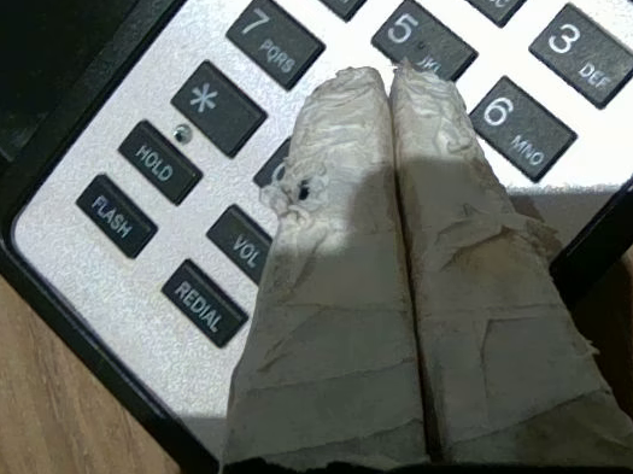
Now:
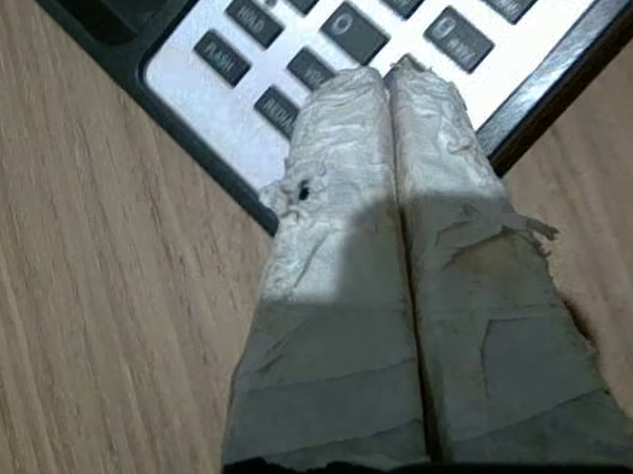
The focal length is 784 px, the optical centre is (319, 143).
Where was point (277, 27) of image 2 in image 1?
[193, 174]
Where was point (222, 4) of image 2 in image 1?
[115, 137]
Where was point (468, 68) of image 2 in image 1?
hidden
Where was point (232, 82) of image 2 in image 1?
[131, 253]
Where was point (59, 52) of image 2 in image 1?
out of view
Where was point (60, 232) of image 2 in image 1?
out of view
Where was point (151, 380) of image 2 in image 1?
out of view
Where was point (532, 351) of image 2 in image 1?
on the gripper
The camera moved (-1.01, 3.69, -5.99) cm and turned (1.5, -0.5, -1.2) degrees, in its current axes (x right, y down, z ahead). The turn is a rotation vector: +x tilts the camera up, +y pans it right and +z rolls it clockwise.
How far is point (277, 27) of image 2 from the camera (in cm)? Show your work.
In image 1: (193, 174)
Lens distortion: small
With the camera's turn undone = (193, 174) rotated by (-1.5, 0.5, 1.2) degrees = (199, 192)
Parallax in y = 192 - 27 = 165 px
Pixels from centre = 192 - 143 = 49 px
Depth = (focal length × move down - pixels from centre × move ahead) / parallax = (784 × 3.69 - 49 × (-5.99)) / 165 = (2892.96 - (-293.51)) / 165 = 3186.47 / 165 = 19.3 cm
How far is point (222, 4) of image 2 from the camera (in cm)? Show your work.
In image 1: (115, 137)
Lens distortion: small
With the camera's turn undone = (115, 137) rotated by (-1.5, 0.5, 1.2) degrees = (122, 153)
Parallax in y = 153 - 4 = 149 px
Pixels from centre = 153 - 143 = 10 px
Depth = (focal length × move down - pixels from centre × move ahead) / parallax = (784 × 3.69 - 10 × (-5.99)) / 149 = (2892.96 - (-59.9)) / 149 = 2952.86 / 149 = 19.8 cm
